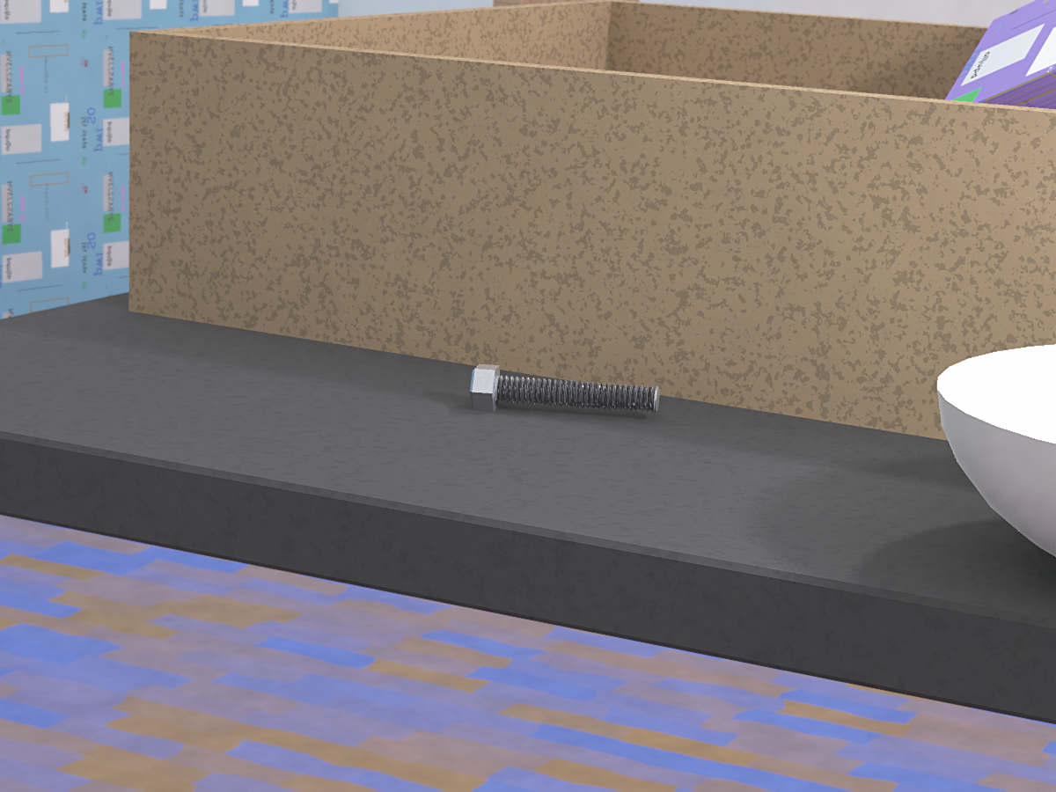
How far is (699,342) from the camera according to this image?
0.98 metres

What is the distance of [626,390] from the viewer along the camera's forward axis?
3.114ft

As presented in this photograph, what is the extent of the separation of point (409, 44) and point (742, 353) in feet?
1.16

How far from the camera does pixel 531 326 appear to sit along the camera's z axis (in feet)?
3.35

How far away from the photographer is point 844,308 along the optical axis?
0.95m

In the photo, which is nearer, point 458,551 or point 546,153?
point 458,551

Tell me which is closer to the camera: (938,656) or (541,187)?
(938,656)

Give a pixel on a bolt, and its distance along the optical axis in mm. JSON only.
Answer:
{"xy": [555, 392], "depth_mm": 953}

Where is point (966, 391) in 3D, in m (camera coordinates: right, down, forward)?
(0.134, -0.001, 0.798)

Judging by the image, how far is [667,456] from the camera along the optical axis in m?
0.90

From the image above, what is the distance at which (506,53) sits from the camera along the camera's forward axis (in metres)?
1.34

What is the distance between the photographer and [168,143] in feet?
3.62

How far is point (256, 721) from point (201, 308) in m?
1.84

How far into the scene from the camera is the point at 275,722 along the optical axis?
9.490 ft

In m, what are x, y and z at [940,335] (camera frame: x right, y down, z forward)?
(0.147, -0.021, 0.931)

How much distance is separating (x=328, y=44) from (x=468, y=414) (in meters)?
0.31

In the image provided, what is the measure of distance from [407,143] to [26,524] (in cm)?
272.3

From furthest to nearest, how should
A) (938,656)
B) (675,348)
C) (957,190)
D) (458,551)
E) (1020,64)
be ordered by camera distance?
(1020,64)
(675,348)
(957,190)
(458,551)
(938,656)
